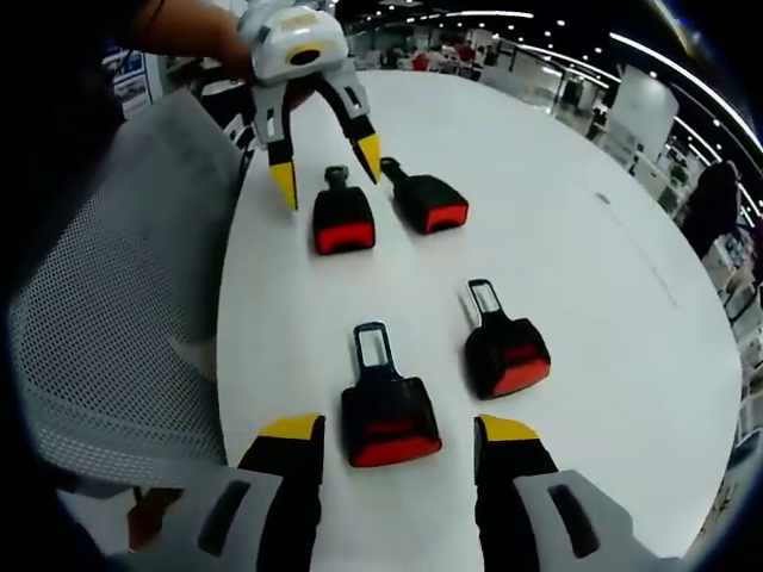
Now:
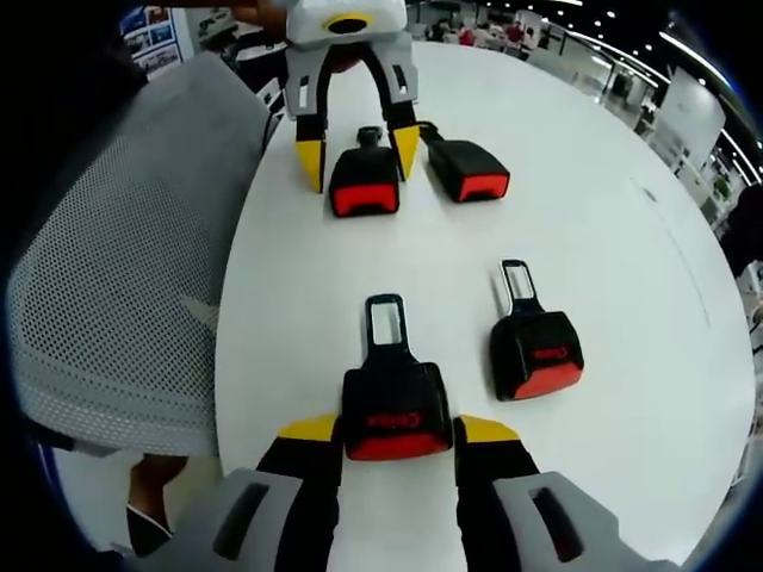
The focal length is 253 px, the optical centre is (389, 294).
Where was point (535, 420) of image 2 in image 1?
[516, 414]
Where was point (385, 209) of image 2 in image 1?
[363, 245]
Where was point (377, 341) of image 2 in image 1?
[366, 363]
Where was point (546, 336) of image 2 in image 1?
[515, 341]
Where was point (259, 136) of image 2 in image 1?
[233, 174]
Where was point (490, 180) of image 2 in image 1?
[451, 211]
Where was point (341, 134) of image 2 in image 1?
[311, 172]
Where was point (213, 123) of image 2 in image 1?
[190, 161]
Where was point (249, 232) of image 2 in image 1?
[234, 272]
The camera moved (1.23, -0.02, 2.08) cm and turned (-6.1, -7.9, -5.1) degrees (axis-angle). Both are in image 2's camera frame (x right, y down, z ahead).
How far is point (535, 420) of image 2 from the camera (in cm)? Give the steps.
In image 1: (516, 414)
Lens distortion: too large to triangulate
Depth by eye ≈ 12.7 cm
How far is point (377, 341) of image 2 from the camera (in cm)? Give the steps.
In image 1: (366, 363)
Lens distortion: small
Without the rotation = (366, 363) rotated by (6.1, 7.9, 5.1) degrees = (396, 334)
Parallax in x = 396 - 377 = 19 px
Pixels from centre = 396 - 389 = 7 px
Depth = (focal length · move right - pixels from centre · move ahead) / parallax = (253 · 1.23 - 7 · 2.08) / 19 = (311.19 - 14.56) / 19 = 296.63 / 19 = 15.6 cm
